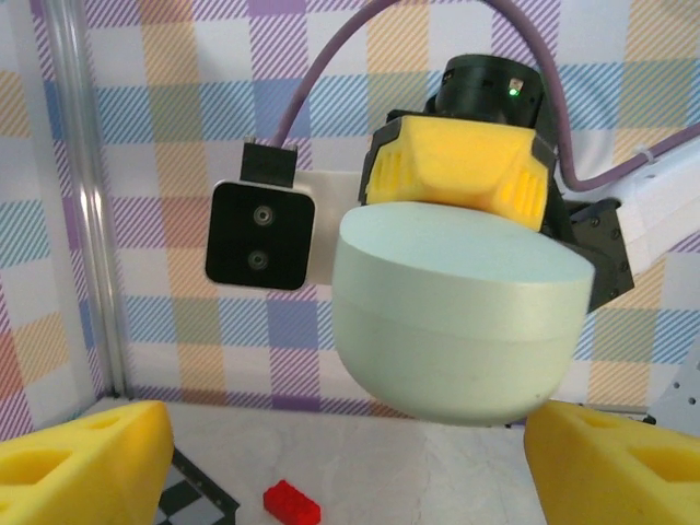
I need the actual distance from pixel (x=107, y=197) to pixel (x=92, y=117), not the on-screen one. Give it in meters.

Approx. 0.131 meters

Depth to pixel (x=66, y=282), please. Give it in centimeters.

Approx. 69.6 centimeters

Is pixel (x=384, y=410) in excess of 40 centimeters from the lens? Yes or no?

Yes

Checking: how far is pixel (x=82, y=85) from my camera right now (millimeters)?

Approx. 679 millimeters

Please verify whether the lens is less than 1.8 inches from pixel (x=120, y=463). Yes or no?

No

